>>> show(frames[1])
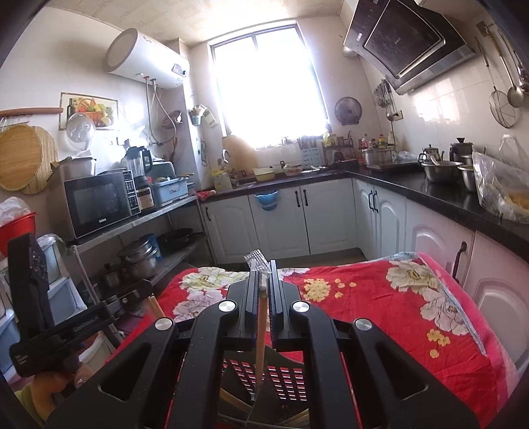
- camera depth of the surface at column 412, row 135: 1.2 m
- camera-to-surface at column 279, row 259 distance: 1.7 m
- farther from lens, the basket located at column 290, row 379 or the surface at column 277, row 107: the surface at column 277, row 107
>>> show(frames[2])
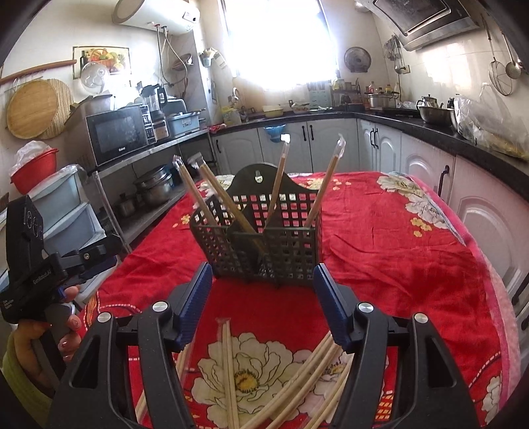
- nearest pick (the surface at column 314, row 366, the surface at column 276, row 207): the surface at column 314, row 366
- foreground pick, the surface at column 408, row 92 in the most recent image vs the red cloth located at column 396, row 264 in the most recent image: the red cloth located at column 396, row 264 in the most recent image
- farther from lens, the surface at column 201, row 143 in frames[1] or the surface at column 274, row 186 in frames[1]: the surface at column 201, row 143 in frames[1]
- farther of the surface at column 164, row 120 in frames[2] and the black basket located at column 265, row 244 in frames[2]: the surface at column 164, row 120 in frames[2]
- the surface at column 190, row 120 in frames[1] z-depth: 1.8 m
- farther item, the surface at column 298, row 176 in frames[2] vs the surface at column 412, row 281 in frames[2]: the surface at column 298, row 176 in frames[2]
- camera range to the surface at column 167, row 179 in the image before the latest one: 1.4 m
